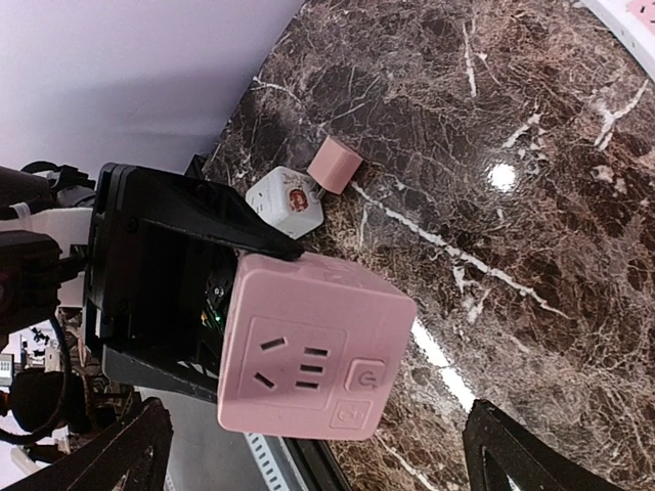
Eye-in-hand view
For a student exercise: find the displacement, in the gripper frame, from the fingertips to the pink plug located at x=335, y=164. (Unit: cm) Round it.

right: 1 centimeter; up: 2 centimeters; forward: 26 centimeters

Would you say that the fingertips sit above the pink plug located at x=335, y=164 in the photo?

no

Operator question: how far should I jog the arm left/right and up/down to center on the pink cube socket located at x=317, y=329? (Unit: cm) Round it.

left: 0 centimeters; up: 2 centimeters

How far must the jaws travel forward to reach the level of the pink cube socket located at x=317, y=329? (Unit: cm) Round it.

2 centimeters

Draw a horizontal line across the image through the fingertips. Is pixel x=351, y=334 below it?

no

